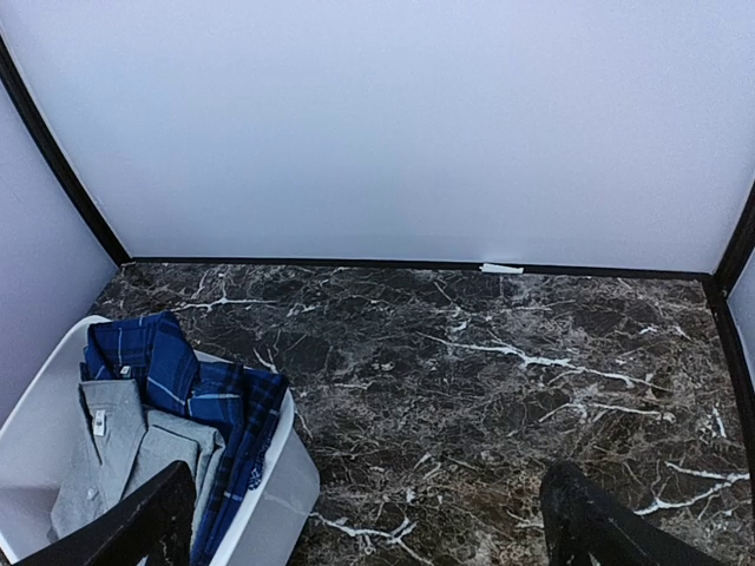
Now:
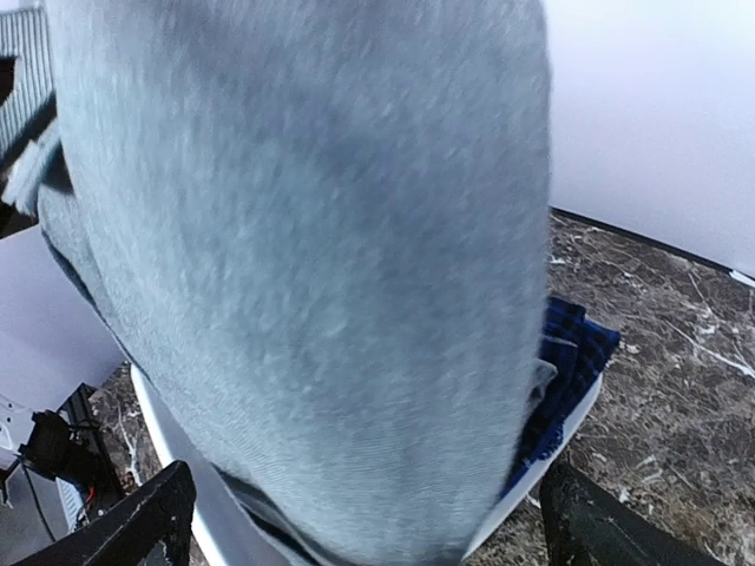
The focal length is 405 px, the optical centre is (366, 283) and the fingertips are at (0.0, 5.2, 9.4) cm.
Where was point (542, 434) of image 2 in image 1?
[234, 471]
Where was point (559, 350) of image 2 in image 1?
[227, 404]
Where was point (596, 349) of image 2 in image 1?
[262, 394]
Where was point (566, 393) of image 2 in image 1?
[242, 435]
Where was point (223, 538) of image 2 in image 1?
out of view
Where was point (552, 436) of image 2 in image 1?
[249, 471]
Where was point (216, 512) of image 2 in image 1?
out of view
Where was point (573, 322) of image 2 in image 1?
[232, 378]
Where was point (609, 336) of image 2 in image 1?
[272, 380]
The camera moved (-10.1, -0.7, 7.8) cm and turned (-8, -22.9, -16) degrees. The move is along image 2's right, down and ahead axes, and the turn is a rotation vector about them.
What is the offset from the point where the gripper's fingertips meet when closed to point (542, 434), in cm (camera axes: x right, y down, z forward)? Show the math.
Same point in image 1: (234, 471)
Lens distortion: too large to triangulate
Depth ≈ 18.6 cm
Right of the camera ≈ 9.1 cm
Down from the camera ≈ 7.8 cm
Offset = (right, down, depth) − fingertips = (9.1, 7.8, 18.6) − (0.0, 5.2, 9.4) = (9.1, 2.6, 9.2) cm
Between the fingers? no
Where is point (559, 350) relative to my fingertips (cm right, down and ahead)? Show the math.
Same point in image 1: (227, 404)
Lens distortion: too large to triangulate
Depth ≈ 19.3 cm
Right of the camera ≈ 10.1 cm
Down from the camera ≈ 3.5 cm
Offset = (right, down, depth) − fingertips = (10.1, 3.5, 19.3) − (0.0, 5.2, 9.4) = (10.1, -1.7, 9.9) cm
Between the fingers? no
